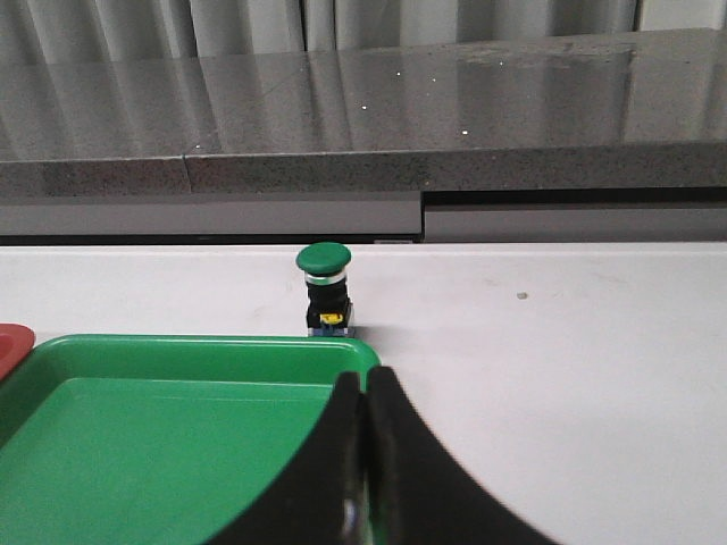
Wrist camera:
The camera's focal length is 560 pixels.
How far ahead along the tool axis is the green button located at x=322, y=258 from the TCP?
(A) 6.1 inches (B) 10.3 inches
B
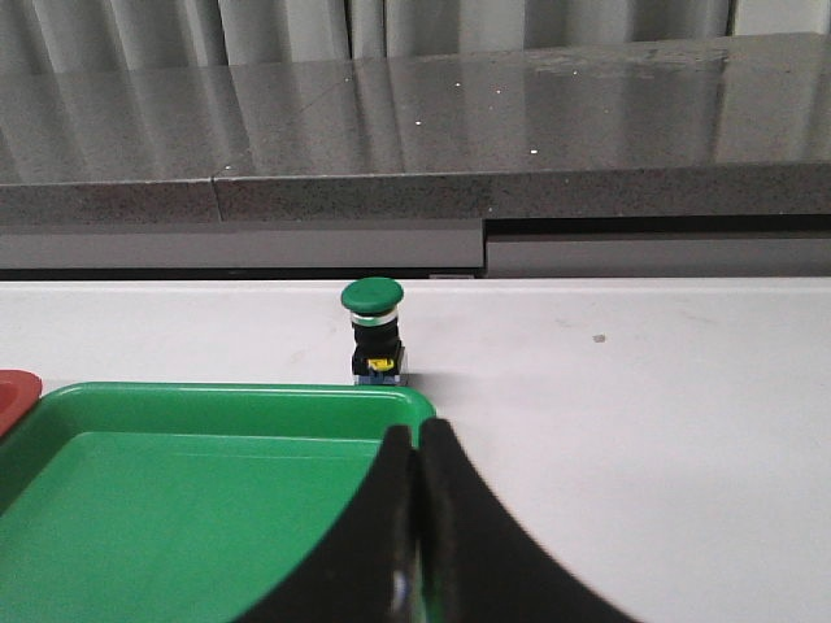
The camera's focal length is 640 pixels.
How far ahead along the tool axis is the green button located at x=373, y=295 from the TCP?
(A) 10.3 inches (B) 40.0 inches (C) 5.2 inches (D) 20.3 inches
A
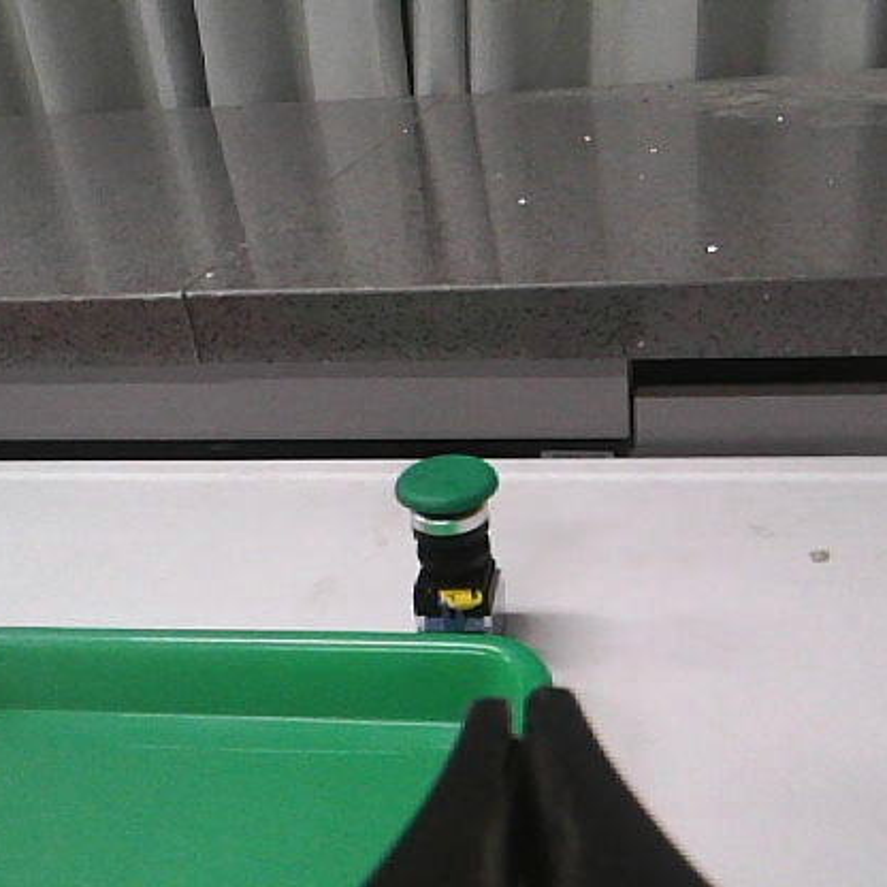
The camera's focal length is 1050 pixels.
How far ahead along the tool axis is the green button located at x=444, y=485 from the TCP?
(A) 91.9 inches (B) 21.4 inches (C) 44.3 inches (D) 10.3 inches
D
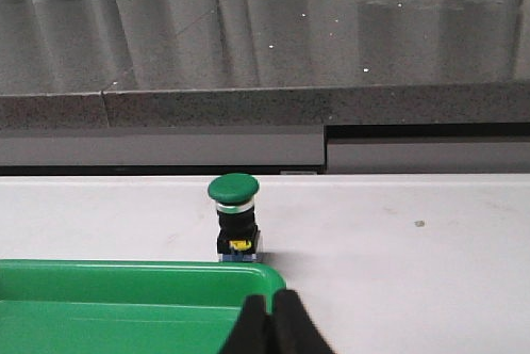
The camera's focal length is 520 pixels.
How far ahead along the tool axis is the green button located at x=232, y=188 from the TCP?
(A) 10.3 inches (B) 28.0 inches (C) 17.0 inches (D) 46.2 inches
A
